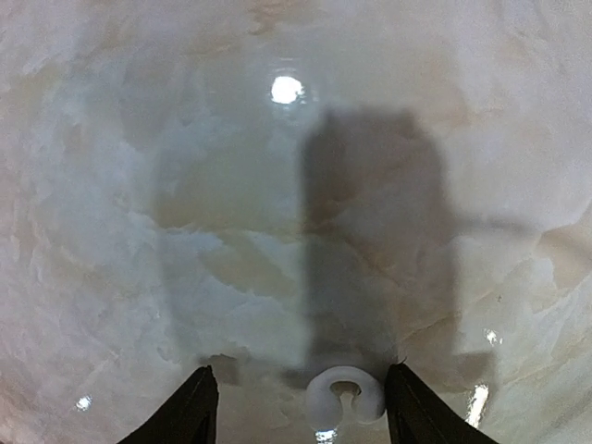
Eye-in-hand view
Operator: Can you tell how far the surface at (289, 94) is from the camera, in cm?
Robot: 7.6 centimeters
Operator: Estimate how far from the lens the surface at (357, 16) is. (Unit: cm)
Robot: 7.0 centimeters
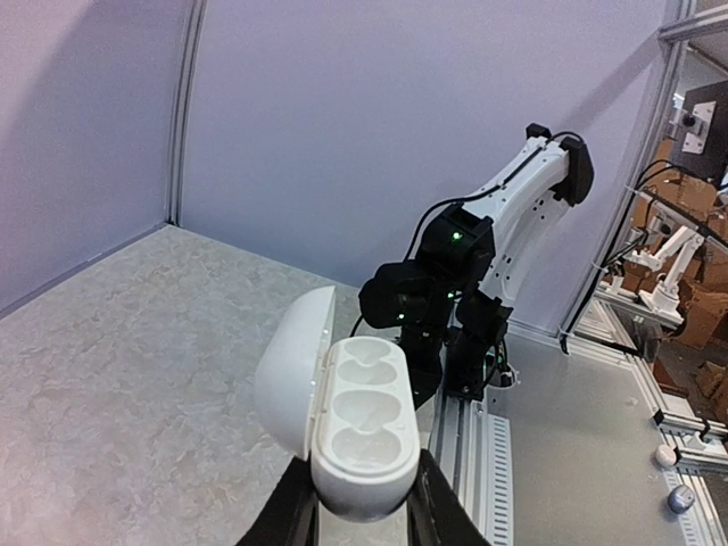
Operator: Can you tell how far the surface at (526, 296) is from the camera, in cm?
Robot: 81.8 centimeters
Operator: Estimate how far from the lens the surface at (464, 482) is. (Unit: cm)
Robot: 44.1 centimeters
